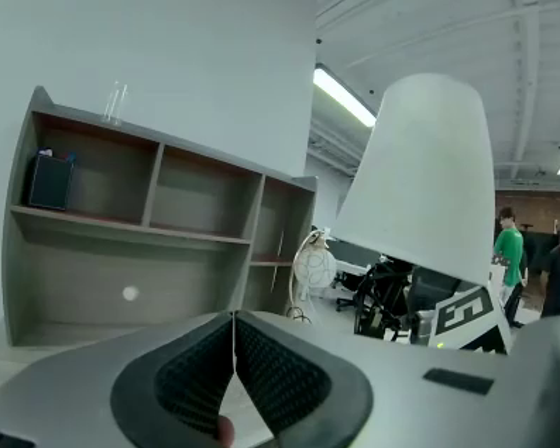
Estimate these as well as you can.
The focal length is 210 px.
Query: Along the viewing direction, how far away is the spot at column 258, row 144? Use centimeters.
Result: 77.1 centimeters
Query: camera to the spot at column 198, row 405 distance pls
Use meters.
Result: 0.072 meters
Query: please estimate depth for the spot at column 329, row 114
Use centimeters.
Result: 308.2 centimeters
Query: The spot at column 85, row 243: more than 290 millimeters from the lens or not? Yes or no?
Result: Yes
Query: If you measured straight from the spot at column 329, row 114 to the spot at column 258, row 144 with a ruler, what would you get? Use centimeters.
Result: 282.0 centimeters
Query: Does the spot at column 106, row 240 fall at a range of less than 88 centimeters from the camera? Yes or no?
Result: Yes
